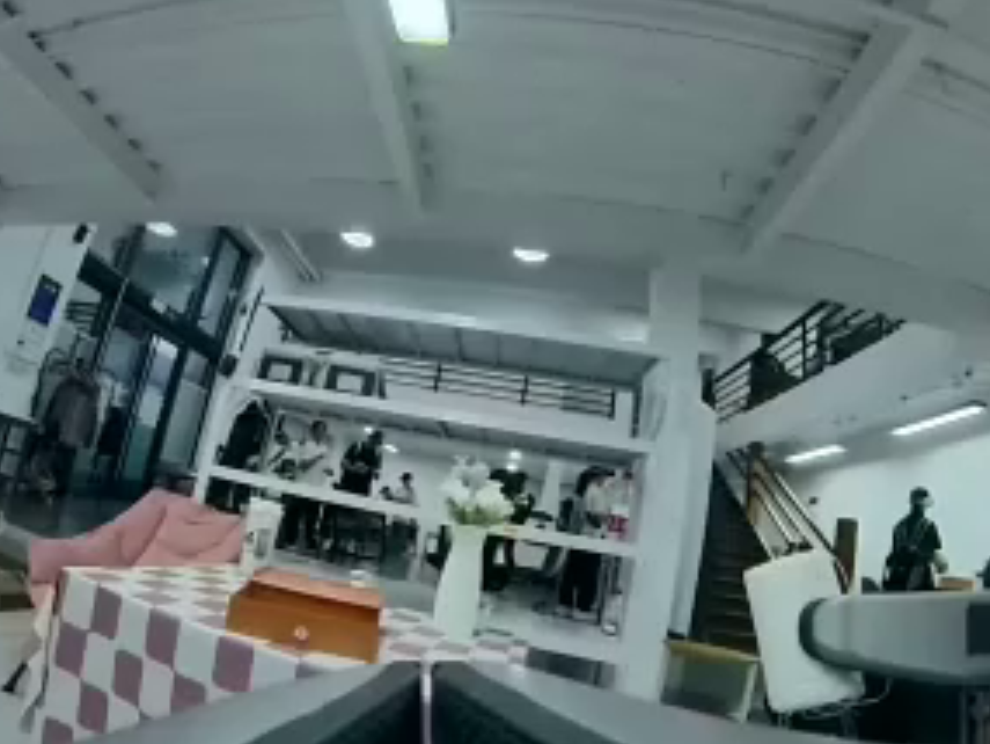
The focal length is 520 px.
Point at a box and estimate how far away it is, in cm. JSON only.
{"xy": [307, 620], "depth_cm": 76.8}
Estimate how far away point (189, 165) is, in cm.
321.1
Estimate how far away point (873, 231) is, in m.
2.33
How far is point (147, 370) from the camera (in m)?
6.33
